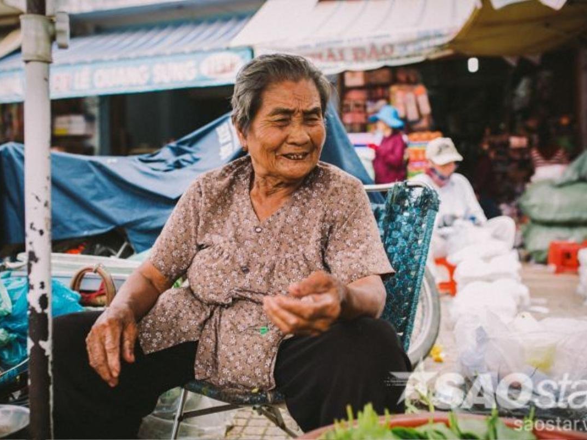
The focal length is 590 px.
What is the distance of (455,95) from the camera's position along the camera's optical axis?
403 inches

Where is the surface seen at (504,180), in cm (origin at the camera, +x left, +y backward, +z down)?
(-330, -930, -62)

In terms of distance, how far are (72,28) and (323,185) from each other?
9.50 metres

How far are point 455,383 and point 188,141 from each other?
9.60 ft

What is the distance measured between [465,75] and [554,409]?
8530 millimetres

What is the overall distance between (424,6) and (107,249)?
5554mm

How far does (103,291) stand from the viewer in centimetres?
309

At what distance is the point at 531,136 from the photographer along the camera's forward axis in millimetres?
9244

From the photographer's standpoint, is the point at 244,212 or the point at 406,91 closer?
the point at 244,212

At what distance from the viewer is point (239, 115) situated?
190 centimetres

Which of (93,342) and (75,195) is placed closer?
(93,342)

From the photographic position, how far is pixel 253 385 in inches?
68.7

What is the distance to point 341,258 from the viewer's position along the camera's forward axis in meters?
1.73

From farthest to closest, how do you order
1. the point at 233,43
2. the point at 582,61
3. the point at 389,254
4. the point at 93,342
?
the point at 582,61, the point at 233,43, the point at 389,254, the point at 93,342

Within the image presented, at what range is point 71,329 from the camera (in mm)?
1806

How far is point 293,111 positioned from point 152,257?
649mm

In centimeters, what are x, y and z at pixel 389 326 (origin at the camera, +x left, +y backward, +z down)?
(-25, -156, 28)

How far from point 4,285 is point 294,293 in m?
1.84

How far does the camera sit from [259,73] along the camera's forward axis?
1828 mm

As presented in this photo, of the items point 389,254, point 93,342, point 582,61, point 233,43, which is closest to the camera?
point 93,342

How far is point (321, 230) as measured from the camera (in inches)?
71.1

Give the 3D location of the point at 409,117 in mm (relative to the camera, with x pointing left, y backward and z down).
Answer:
(-1480, -7622, -1307)

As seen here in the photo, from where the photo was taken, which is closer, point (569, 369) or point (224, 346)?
point (224, 346)
